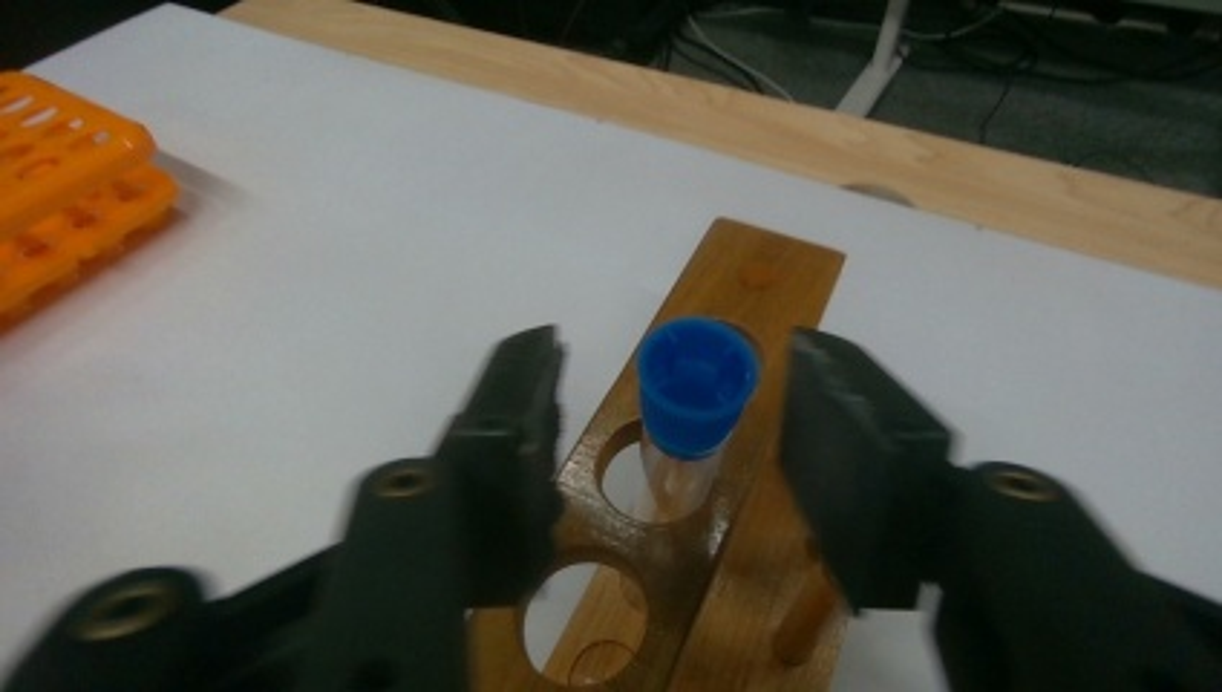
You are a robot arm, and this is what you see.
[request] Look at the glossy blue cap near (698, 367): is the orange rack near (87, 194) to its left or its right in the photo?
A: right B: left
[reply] B: left
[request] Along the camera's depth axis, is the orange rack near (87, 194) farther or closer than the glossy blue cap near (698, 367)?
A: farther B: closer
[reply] A: farther
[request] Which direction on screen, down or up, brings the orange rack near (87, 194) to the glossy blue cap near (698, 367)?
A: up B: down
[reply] B: down
